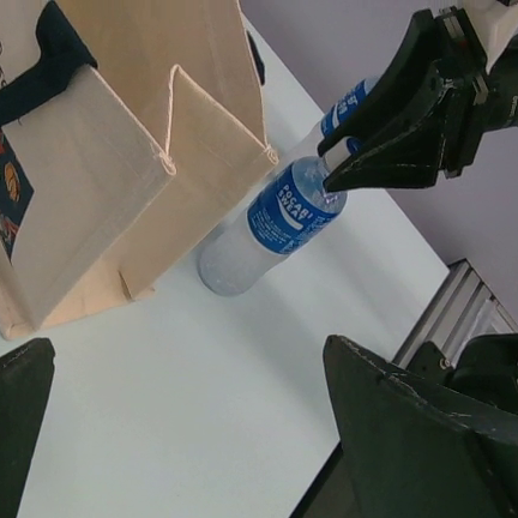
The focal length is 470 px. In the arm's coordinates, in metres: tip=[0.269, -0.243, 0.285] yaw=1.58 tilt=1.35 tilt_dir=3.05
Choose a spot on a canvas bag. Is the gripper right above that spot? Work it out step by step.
Canvas bag: pixel (94, 173)
Where the gripper would land: (39, 448)
Offset right in the image ≈ -0.022 m (as if seen from straight overhead; perspective puts the point's pixel right of the landing spot)
Offset up in the image ≈ 0.113 m
Image right, in the arm's axes = (cos(yaw), sin(yaw)) = (cos(1.58), sin(1.58)) = (-0.009, 1.000)
Image up, in the arm's axes = (-sin(yaw), cos(yaw)) = (-1.000, -0.009)
Move = offset right * image right + offset up * image up = -0.022 * (-0.009, 1.000) + 0.113 * (-1.000, -0.009) = (-0.113, -0.023) m
New position = tip + move = (0.269, -0.243) + (-0.113, -0.023) = (0.156, -0.266) m
Distance to move = sqrt((-0.113)^2 + (-0.023)^2) = 0.115 m
Lined up (within 0.02 m)? 0.115 >= 0.02, so no
